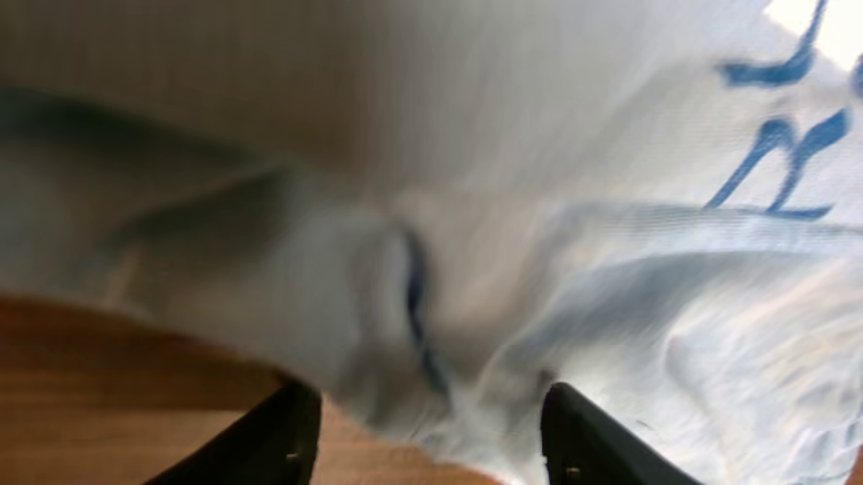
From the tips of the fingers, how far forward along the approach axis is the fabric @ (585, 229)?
1.8 centimetres.

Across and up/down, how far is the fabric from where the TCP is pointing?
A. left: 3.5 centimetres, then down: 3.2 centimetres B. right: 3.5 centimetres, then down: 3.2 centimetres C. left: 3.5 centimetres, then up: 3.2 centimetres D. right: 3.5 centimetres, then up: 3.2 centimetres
D

